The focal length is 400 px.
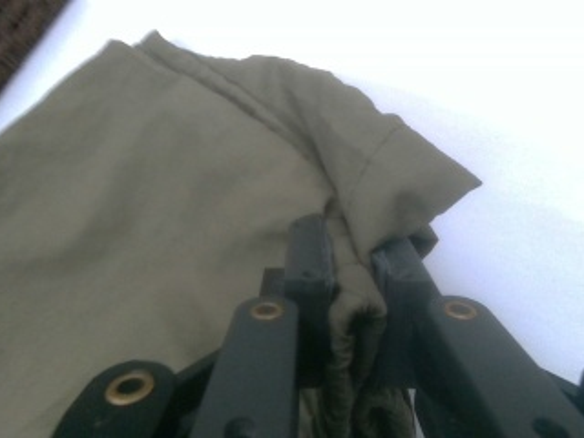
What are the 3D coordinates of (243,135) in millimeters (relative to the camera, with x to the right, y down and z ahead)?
(-20, -35, 166)

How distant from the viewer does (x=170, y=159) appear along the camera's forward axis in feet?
0.603

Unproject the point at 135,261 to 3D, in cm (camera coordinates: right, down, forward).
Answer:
(-7.1, 1.9, 18.2)

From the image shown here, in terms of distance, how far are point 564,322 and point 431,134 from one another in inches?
3.46

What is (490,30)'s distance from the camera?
0.575 ft

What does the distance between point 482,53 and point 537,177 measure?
2.50 inches

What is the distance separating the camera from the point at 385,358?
79 millimetres

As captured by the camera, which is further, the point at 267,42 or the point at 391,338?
the point at 267,42

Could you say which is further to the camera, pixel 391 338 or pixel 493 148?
pixel 493 148

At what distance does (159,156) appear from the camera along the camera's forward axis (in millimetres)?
187

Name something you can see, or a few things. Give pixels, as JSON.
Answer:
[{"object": "fabric", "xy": [358, 274]}]

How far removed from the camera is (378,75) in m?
0.188

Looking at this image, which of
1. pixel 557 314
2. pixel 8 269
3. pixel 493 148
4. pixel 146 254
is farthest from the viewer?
pixel 8 269

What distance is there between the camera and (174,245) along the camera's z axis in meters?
0.176

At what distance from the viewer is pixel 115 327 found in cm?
17.3

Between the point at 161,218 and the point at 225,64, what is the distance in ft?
0.262

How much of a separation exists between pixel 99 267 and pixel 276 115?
11.0cm

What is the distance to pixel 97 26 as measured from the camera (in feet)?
0.926
